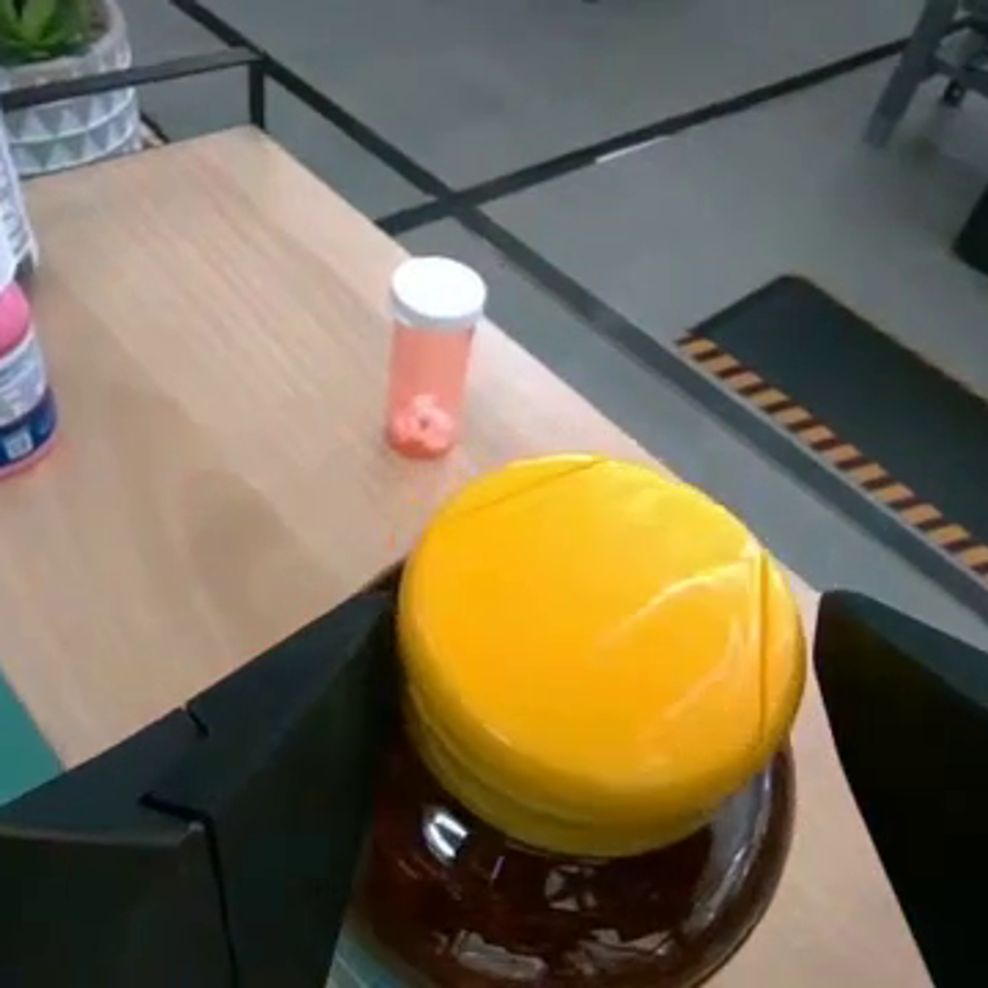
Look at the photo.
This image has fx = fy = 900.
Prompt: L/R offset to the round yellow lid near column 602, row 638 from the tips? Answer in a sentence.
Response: Compared with the fingertips, the round yellow lid near column 602, row 638 sits off to the side by 0.2 inches to the left.

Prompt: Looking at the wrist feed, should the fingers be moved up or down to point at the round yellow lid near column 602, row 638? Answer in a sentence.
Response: In image space, the end effector points at the round yellow lid near column 602, row 638 after moving up.

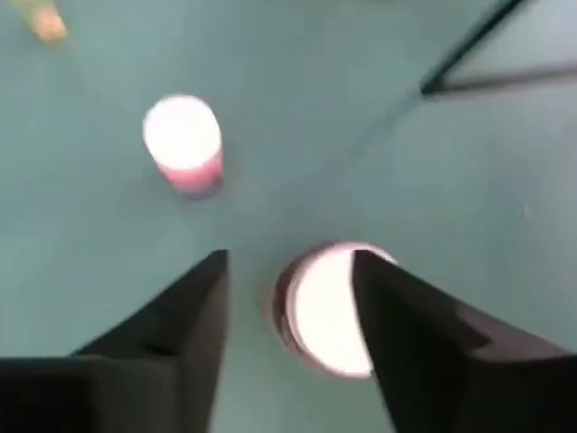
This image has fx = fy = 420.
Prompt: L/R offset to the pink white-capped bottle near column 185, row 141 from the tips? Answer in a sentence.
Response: Compared with the fingertips, the pink white-capped bottle near column 185, row 141 sits off to the side by 1.9 inches to the left.

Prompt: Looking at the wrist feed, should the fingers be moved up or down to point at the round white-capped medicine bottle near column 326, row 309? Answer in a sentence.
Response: In image space, the end effector points at the round white-capped medicine bottle near column 326, row 309 after moving down.

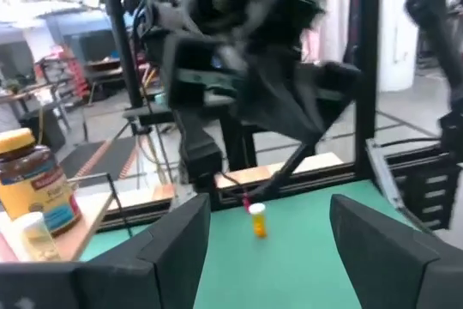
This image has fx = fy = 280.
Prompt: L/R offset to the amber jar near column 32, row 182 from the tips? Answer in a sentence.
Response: Compared with the fingertips, the amber jar near column 32, row 182 sits off to the side by 10.4 inches to the left.

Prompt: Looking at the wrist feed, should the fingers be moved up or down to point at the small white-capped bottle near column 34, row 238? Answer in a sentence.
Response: In image space, the end effector points at the small white-capped bottle near column 34, row 238 after moving down.

